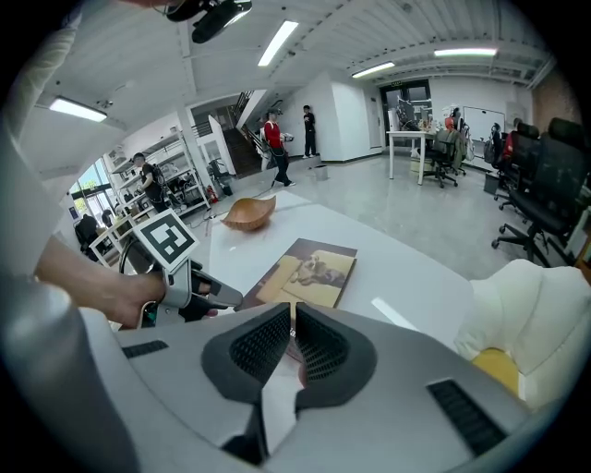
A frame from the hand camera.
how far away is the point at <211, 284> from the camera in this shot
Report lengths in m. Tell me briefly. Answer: Somewhere near 0.18 m.
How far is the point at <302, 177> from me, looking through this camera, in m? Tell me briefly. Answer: 3.09 m or so.
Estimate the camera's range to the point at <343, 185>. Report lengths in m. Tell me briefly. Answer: Estimated at 2.14 m.
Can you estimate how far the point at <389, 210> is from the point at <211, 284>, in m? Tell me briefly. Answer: About 1.56 m.
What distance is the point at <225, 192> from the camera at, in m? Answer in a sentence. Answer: That's 3.41 m.
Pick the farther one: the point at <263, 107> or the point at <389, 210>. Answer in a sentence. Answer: The more distant is the point at <263, 107>.
